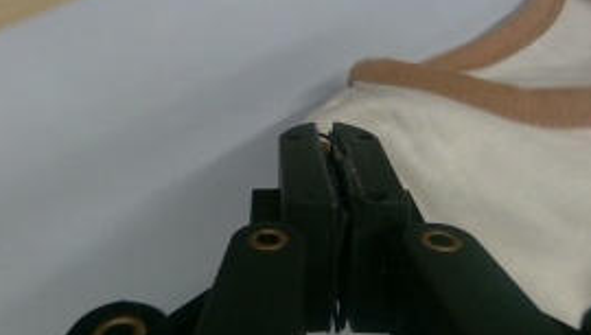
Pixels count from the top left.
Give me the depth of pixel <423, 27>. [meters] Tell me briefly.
The estimated depth of pixel <423, 27> from the camera is 0.172 meters.
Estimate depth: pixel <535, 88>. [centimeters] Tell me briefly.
The range from the camera to pixel <535, 88> is 15.7 centimeters.
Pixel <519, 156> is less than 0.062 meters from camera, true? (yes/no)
No.
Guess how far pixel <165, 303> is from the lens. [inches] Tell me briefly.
The estimated depth of pixel <165, 303> from the camera is 5.1 inches.
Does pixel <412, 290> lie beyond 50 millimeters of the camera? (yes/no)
Yes.
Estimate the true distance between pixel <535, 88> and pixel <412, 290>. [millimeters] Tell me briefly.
Pixel <412, 290> lies at a distance from pixel <535, 88> of about 118 millimeters.
